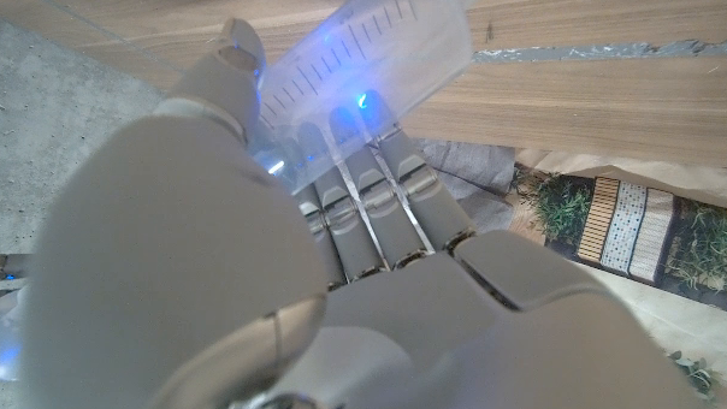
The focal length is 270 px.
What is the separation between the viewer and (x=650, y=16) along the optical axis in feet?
0.578

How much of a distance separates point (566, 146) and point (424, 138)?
0.764 ft

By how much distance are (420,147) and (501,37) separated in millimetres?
324

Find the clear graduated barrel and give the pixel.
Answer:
[370, 43]

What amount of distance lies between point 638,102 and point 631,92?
0.026 m

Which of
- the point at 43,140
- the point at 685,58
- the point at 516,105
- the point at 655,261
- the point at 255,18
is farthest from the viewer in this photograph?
the point at 43,140

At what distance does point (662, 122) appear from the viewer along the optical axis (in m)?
0.289

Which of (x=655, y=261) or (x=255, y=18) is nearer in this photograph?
(x=255, y=18)

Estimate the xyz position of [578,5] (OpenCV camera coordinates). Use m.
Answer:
(0.144, -0.122, 0.181)

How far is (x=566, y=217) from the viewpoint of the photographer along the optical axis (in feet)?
1.357

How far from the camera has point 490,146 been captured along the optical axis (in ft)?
1.619

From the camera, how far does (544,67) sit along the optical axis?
0.819ft

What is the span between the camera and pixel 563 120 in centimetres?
33.7

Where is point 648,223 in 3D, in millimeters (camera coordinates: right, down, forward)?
(397, 24, 376)

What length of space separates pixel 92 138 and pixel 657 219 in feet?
3.370

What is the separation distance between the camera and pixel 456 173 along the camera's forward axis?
516 millimetres

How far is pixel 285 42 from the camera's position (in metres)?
0.316

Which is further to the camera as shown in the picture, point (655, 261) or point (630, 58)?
point (655, 261)
